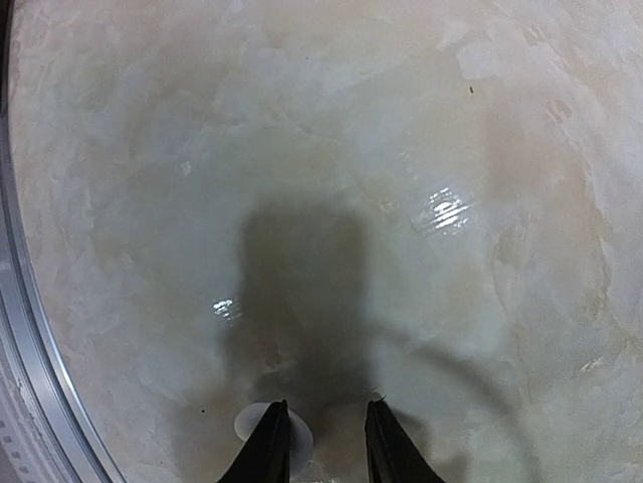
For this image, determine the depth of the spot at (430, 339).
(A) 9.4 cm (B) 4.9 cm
A
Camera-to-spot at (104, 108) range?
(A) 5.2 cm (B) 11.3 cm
B
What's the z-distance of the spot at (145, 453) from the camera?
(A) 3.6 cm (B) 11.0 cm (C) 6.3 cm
B
